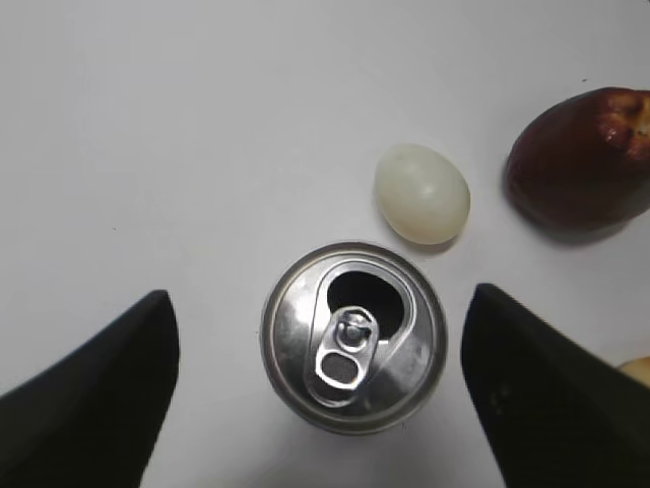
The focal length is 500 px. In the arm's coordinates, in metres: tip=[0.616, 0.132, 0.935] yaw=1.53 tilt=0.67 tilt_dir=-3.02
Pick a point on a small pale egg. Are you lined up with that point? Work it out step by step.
Small pale egg: at (421, 194)
Where the gripper would land, going straight down: (353, 336)
Gap right in the image: about 0.034 m
Gap up in the image: about 0.062 m
Image right, in the arm's axes = (cos(yaw), sin(yaw)) = (cos(1.53), sin(1.53)) = (0.041, 0.999)
Image up, in the arm's axes = (-sin(yaw), cos(yaw)) = (-0.999, 0.041)
Move = gap right * image right + gap up * image up = 0.034 * (0.041, 0.999) + 0.062 * (-0.999, 0.041) = (-0.061, 0.037) m
Target = tip + move = (0.616, 0.132) + (-0.061, 0.037) = (0.555, 0.169) m
Length of the move = sqrt((-0.061)^2 + 0.037^2) = 0.071 m
Lined up (within 0.02 m)? 0.071 >= 0.02, so no
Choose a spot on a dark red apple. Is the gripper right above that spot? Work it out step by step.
Dark red apple: at (581, 157)
Where the gripper would land, going straight down: (353, 336)
Gap right in the image: about 0.100 m
Gap up in the image: about 0.072 m
Image right, in the arm's axes = (cos(yaw), sin(yaw)) = (cos(1.53), sin(1.53)) = (0.041, 0.999)
Image up, in the arm's axes = (-sin(yaw), cos(yaw)) = (-0.999, 0.041)
Move = gap right * image right + gap up * image up = 0.100 * (0.041, 0.999) + 0.072 * (-0.999, 0.041) = (-0.068, 0.103) m
Target = tip + move = (0.616, 0.132) + (-0.068, 0.103) = (0.548, 0.235) m
Length of the move = sqrt((-0.068)^2 + 0.103^2) = 0.123 m
Lined up (within 0.02 m)? 0.123 >= 0.02, so no
